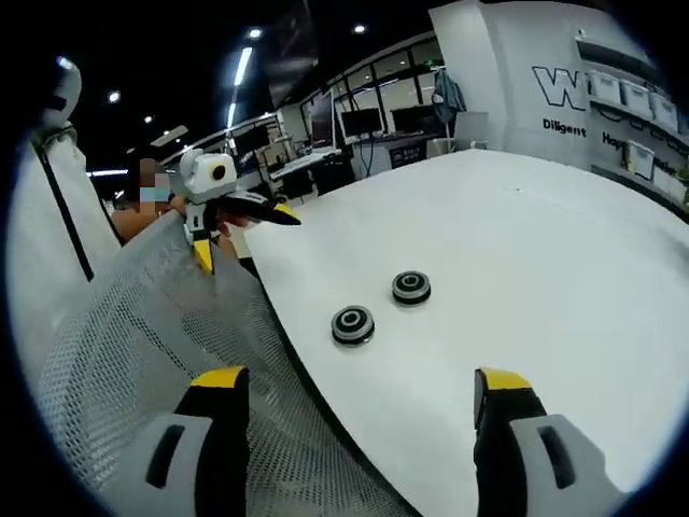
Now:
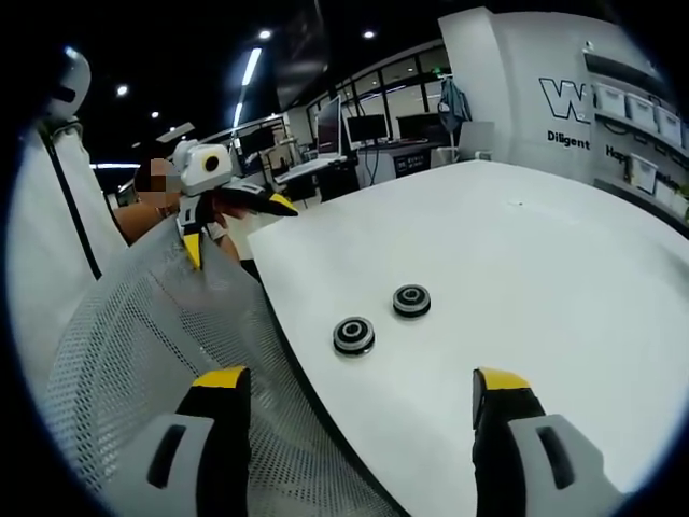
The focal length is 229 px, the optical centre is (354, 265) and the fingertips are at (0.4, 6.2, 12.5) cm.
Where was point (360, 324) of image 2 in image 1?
[358, 313]
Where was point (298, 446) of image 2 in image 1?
[301, 443]
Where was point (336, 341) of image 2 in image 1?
[335, 331]
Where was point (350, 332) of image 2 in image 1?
[349, 321]
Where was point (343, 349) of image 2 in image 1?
[342, 339]
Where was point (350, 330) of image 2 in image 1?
[348, 319]
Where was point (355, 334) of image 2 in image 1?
[354, 323]
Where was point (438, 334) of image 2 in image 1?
[438, 321]
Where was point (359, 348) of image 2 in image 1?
[358, 338]
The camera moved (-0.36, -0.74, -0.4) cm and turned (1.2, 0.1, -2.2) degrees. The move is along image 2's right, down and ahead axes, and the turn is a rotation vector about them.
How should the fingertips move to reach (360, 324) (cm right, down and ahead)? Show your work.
In image 1: (358, 313)
Lens distortion: small
With the camera's turn undone = (358, 313) rotated by (-1.2, -0.1, 2.2) degrees = (356, 318)
Disparity in y = 318 - 324 = -6 px, too small to triangulate
Depth by eye ≈ 22.9 cm
Right of the camera = (x - centre x) × depth / focal length = (360 - 354) × 22.9 / 229 = 0.6 cm
Down from the camera = (y - centre y) × depth / focal length = (324 - 265) × 22.9 / 229 = 5.9 cm
Offset = (right, down, depth) - fingertips = (0.6, 5.9, 22.9) - (0.4, 6.2, 12.5) = (0.2, -0.3, 10.4) cm
Would closing now pinch that exact spot? no
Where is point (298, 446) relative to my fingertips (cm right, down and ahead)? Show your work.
In image 1: (301, 443)
Lens distortion: too large to triangulate
Depth by eye ≈ 13.7 cm
Right of the camera ≈ -4.4 cm
Down from the camera ≈ 14.4 cm
Offset = (right, down, depth) - fingertips = (-4.4, 14.4, 13.7) - (0.4, 6.2, 12.5) = (-4.8, 8.2, 1.2) cm
Would closing now pinch that exact spot? no
